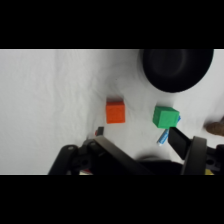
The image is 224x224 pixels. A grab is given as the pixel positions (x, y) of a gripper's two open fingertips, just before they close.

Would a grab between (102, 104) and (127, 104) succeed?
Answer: Yes

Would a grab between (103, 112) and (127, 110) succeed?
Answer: Yes

